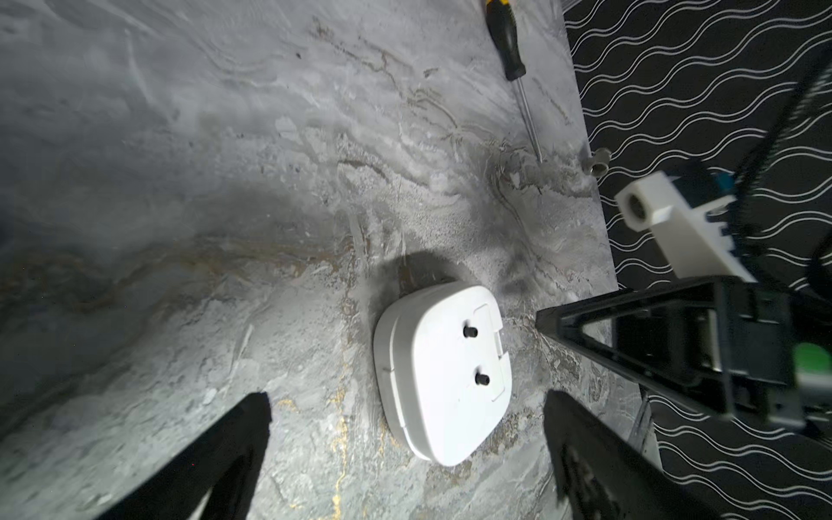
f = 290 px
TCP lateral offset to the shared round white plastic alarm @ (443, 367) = right: 0.019 metres
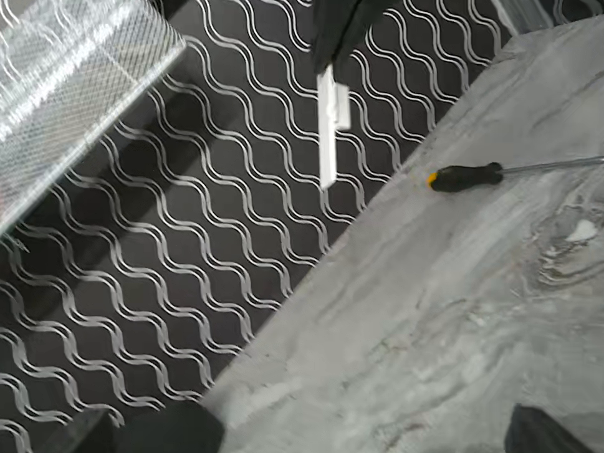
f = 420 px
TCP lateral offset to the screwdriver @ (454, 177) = right: 0.156 metres
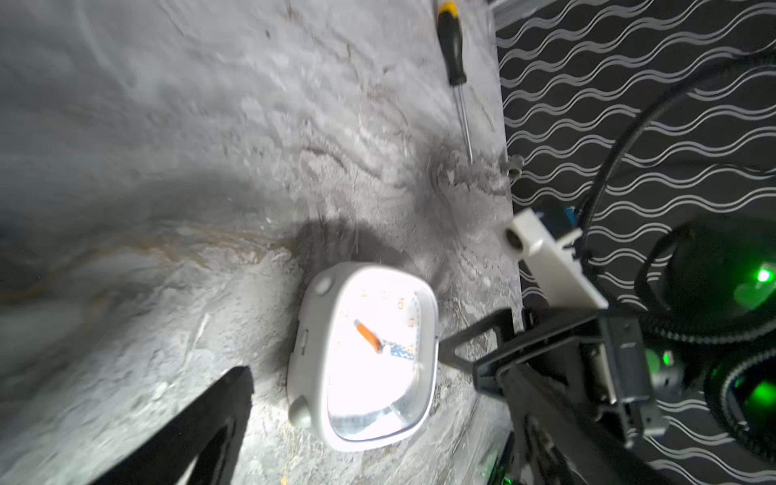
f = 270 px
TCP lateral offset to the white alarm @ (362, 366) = left: 0.011 metres
